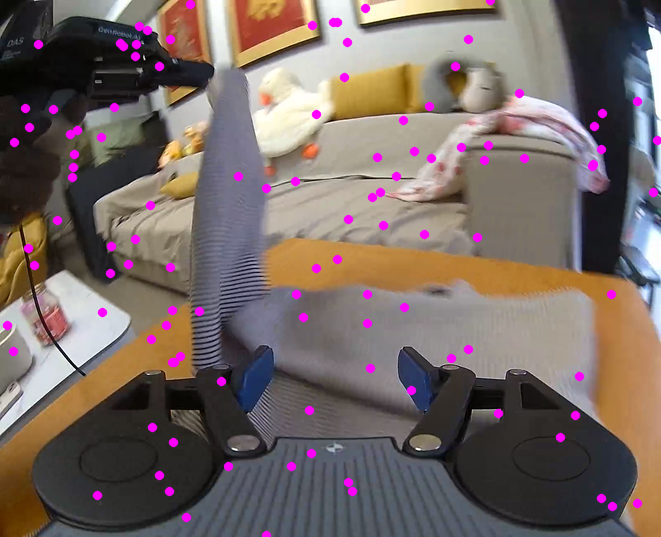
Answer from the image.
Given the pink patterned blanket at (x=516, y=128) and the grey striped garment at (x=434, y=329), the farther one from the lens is the pink patterned blanket.
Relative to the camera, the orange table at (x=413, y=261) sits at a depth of 38.7 cm.
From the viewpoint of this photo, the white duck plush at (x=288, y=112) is 145.1 cm away.
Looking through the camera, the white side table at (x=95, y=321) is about 60.9 cm away.
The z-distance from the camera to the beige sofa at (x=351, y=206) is 89.3 cm.
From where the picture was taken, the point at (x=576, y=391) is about 13.2 cm away.
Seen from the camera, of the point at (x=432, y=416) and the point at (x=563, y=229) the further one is the point at (x=563, y=229).
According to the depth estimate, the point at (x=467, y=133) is 67.9 cm from the camera.
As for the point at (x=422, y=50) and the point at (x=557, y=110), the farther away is the point at (x=422, y=50).
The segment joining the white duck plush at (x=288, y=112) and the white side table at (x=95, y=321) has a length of 135.6 cm.
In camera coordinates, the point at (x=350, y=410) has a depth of 18.0 cm.
